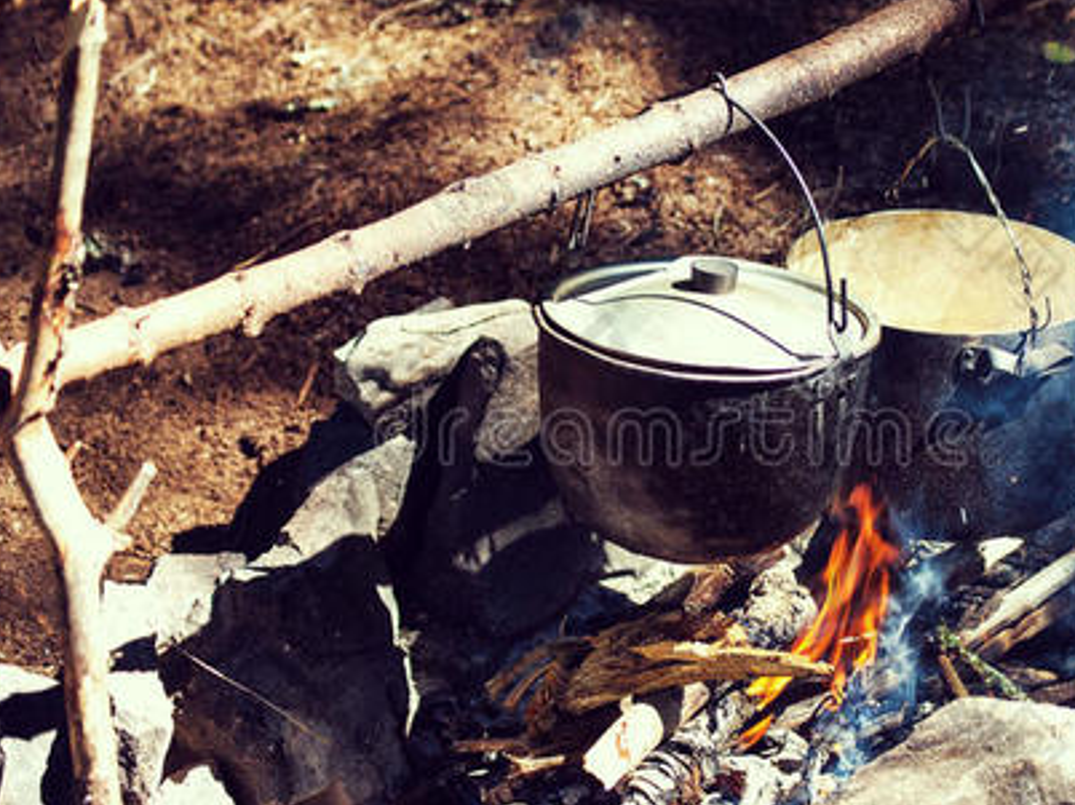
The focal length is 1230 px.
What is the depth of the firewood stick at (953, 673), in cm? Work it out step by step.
Edge pixels: (939, 652), (962, 699)
Actual span: about 15.8 cm
Span in the image = sqrt((962 - 939)^2 + (699 - 652)^2) = 52 px
Distance = focal length * actual span / span in the image = 1230 * 15.8 / 52 = 373.7 cm
